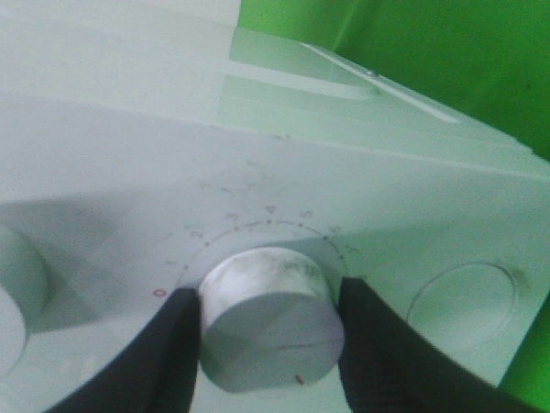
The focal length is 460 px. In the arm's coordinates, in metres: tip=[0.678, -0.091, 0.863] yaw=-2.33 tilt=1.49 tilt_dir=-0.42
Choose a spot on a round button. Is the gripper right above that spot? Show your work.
Round button: pixel (465, 305)
Spot straight below the gripper: (258, 322)
Error right in the image ≈ 0.009 m
Error up in the image ≈ 0.009 m
Image right, in the arm's axes = (cos(yaw), sin(yaw)) = (cos(-2.33), sin(-2.33)) = (-0.688, -0.725)
Image up, in the arm's axes = (-sin(yaw), cos(yaw)) = (0.725, -0.688)
Move = error right × image right + error up × image up = 0.009 × (-0.688, -0.725) + 0.009 × (0.725, -0.688) = (0.000, -0.013) m
Target = tip + move = (0.678, -0.091) + (0.000, -0.013) = (0.678, -0.104) m
Length of the move = √(0.000² + (-0.013)²) = 0.013 m
Lined up (within 0.02 m)? 0.013 < 0.02, so yes
